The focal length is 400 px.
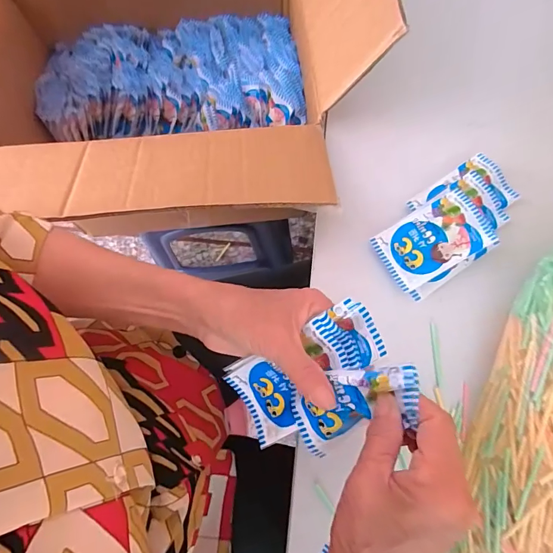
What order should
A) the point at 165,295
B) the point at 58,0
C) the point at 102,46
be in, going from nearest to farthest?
the point at 165,295 → the point at 58,0 → the point at 102,46

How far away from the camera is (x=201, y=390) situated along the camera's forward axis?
0.449 meters

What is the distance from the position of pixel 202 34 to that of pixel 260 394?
0.557 m

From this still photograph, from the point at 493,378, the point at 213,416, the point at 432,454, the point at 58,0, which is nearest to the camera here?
the point at 432,454

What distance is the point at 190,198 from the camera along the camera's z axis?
14.27 inches

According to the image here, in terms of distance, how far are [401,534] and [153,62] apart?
648 millimetres

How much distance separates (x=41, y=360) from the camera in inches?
8.75

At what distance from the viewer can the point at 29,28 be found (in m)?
0.583

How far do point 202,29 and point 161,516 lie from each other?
64.4 centimetres

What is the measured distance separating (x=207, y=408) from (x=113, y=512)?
0.711ft

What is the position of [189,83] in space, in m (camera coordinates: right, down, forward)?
(-0.132, -0.293, 0.600)

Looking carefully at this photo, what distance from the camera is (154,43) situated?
61.1cm

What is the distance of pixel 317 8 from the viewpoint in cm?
45.2

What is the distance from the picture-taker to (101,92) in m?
0.612

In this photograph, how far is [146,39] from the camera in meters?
0.608

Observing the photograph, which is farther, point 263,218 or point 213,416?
point 263,218

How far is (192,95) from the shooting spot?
1.977ft

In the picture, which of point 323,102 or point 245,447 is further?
point 245,447

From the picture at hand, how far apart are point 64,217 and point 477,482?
43.1 cm

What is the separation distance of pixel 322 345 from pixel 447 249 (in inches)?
7.40

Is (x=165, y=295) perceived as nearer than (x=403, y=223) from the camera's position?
Yes

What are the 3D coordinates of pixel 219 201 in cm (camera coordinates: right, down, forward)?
(-5.2, -6.9, 36.4)

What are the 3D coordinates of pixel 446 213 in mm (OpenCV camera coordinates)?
(171, -64, 398)
